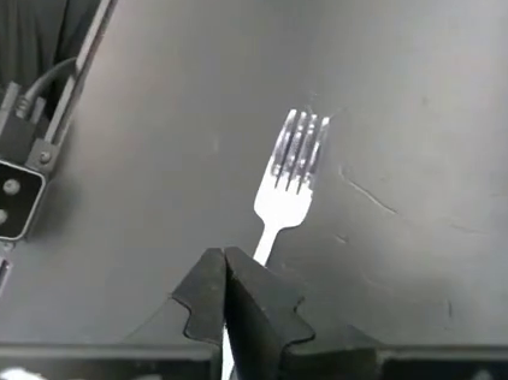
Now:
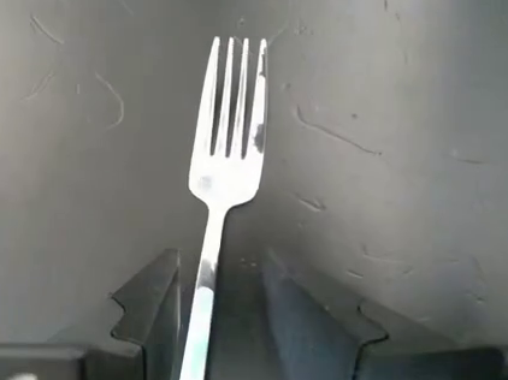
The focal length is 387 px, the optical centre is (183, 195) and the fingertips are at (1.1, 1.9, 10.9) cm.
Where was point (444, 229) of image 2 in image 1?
[432, 274]
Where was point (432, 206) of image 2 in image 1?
[427, 256]
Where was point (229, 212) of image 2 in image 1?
[280, 231]
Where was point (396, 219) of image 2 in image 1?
[399, 260]
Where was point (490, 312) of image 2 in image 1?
[454, 339]
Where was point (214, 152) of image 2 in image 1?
[277, 186]
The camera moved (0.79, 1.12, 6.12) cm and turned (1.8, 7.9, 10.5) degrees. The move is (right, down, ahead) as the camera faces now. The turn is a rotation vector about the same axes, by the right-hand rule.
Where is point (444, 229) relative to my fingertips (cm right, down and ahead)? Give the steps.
In image 1: (432, 274)
Lens distortion: small
Corrected for the turn = (432, 274) rotated by (-1.8, -7.9, -10.5) degrees = (374, 241)
Shift in x = 374 − 444 = -70 px
Pixels from centre = 374 − 183 = 191 px
Depth = (focal length × move right − pixels from centre × move ahead) ÷ shift = (387 × 0.79 − 191 × 6.12) ÷ (-70) = (305.73 − 1168.92) ÷ (-70) = -863.19 ÷ (-70) = 12.3 cm
Right of the camera = (x − centre x) × depth ÷ focal length = (444 − 183) × 12.3 ÷ 387 = 8.3 cm
Down from the camera = (y − centre y) × depth ÷ focal length = (229 − 195) × 12.3 ÷ 387 = 1.1 cm
Offset = (right, down, depth) − fingertips = (8.3, 1.1, 12.3) − (1.1, 1.9, 10.9) = (7.2, -0.8, 1.4) cm
Between the fingers? no
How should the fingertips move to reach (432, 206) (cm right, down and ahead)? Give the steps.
In image 1: (427, 256)
Lens distortion: small
Corrected for the turn = (427, 256) rotated by (-1.8, -7.9, -10.5) degrees = (366, 226)
Shift in x = 366 − 432 = -66 px
Pixels from centre = 366 − 183 = 183 px
Depth = (focal length × move right − pixels from centre × move ahead) ÷ shift = (387 × 0.79 − 183 × 6.12) ÷ (-66) = (305.73 − 1119.96) ÷ (-66) = -814.23 ÷ (-66) = 12.3 cm
Right of the camera = (x − centre x) × depth ÷ focal length = (432 − 183) × 12.3 ÷ 387 = 7.9 cm
Down from the camera = (y − centre y) × depth ÷ focal length = (206 − 195) × 12.3 ÷ 387 = 0.3 cm
Offset = (right, down, depth) − fingertips = (7.9, 0.3, 12.3) − (1.1, 1.9, 10.9) = (6.8, -1.6, 1.4) cm
Between the fingers? no
